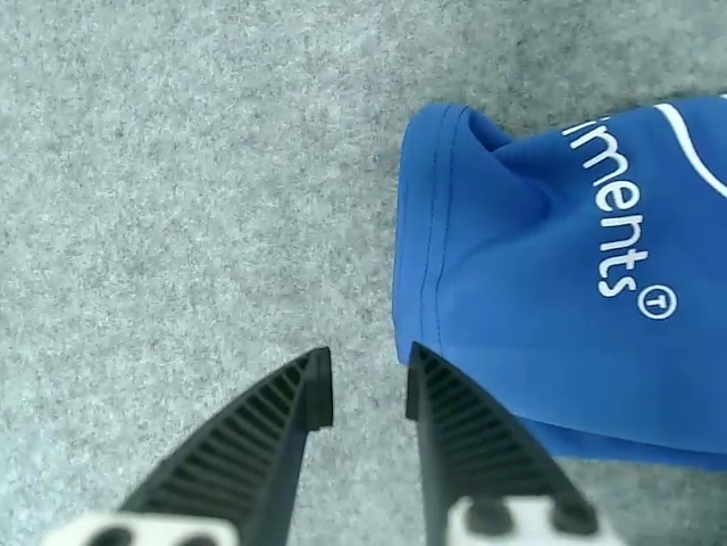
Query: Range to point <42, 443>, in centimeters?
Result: Estimated at 26.4 cm.
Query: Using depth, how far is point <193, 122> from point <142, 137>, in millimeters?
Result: Looks like 28 mm.
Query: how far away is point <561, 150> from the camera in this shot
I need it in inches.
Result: 7.7 in or so.
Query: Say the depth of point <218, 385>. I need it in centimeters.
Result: 24.3 cm.
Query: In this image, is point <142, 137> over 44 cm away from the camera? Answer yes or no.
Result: no
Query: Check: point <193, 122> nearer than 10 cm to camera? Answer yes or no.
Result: no
